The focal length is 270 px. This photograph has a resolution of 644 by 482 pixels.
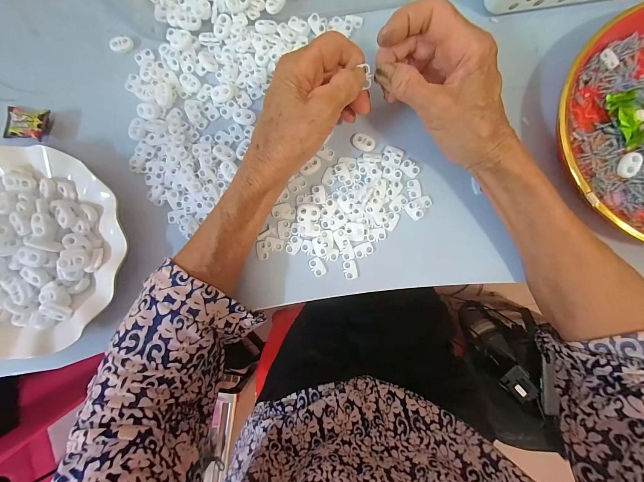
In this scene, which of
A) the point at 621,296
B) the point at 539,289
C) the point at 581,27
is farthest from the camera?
the point at 581,27

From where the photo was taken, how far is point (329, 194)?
268 mm

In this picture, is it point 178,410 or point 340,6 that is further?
point 340,6

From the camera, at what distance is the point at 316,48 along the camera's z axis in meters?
0.199

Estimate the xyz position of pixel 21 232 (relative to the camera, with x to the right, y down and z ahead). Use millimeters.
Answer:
(-262, -8, 239)

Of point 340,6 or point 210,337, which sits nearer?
point 210,337

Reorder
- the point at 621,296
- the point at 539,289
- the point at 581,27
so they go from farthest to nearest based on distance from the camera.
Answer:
the point at 581,27, the point at 539,289, the point at 621,296

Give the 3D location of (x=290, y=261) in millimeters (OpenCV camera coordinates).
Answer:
(-30, 20, 264)

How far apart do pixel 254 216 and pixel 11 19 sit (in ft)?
1.116

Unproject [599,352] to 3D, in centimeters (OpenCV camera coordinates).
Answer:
(21.5, 8.6, 21.2)

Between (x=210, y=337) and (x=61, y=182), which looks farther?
(x=61, y=182)

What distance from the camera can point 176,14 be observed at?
0.879 feet

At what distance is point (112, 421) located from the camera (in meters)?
0.192

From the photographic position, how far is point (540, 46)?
268mm

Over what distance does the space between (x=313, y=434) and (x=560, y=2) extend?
0.514m

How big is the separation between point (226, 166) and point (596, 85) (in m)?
0.358

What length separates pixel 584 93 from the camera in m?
0.258

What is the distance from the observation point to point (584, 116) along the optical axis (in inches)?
10.13

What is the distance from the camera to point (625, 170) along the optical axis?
0.245 meters

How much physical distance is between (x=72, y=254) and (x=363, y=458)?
0.337 meters

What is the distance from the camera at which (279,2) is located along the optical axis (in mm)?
266

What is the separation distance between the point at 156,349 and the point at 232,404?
0.690 m
